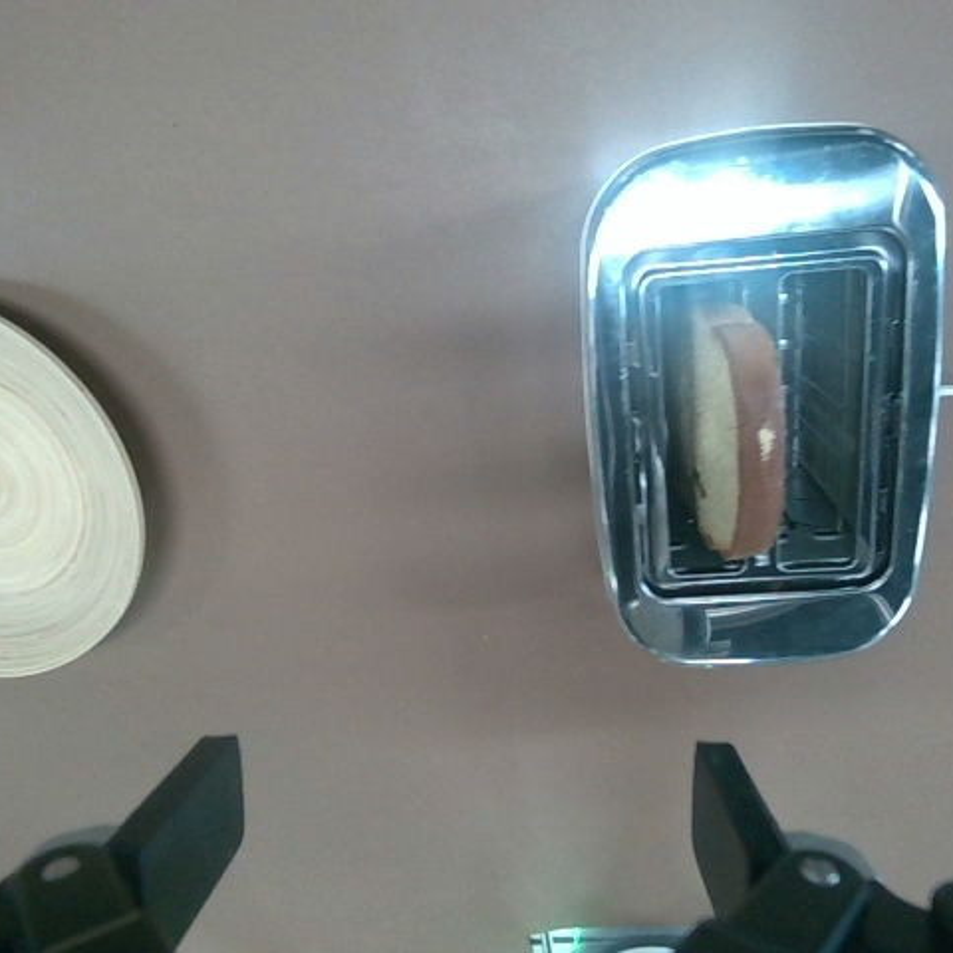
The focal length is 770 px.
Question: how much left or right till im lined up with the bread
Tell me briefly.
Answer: Close to 9.2 cm to the right.

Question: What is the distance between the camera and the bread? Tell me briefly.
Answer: About 30.4 cm.

